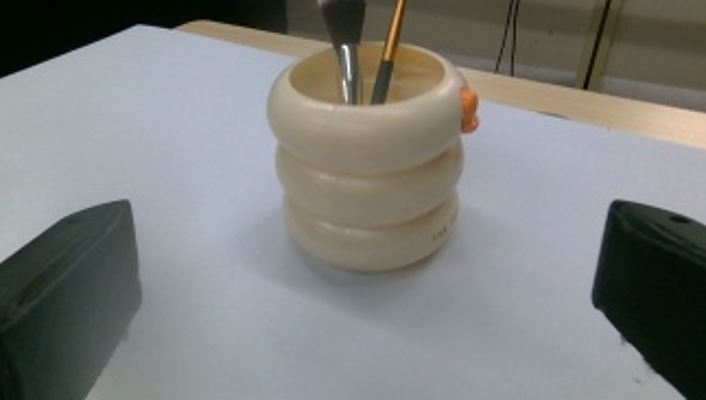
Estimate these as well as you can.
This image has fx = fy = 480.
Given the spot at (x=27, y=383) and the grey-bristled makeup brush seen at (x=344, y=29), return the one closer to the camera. The spot at (x=27, y=383).
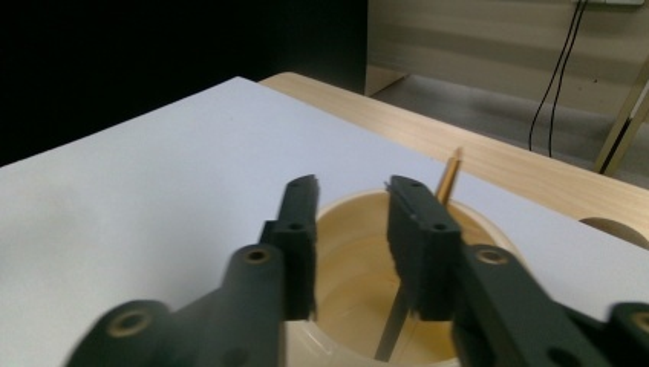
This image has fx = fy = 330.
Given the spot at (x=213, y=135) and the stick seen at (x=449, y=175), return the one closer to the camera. The stick seen at (x=449, y=175).
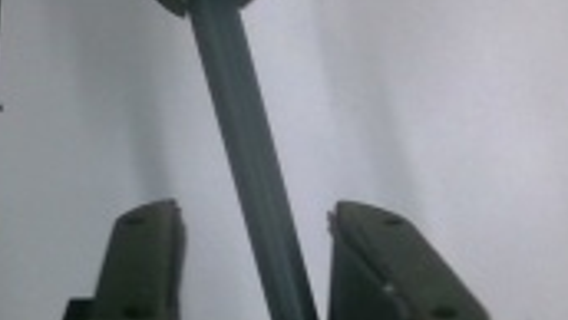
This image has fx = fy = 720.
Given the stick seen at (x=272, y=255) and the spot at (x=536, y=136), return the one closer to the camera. The stick seen at (x=272, y=255).
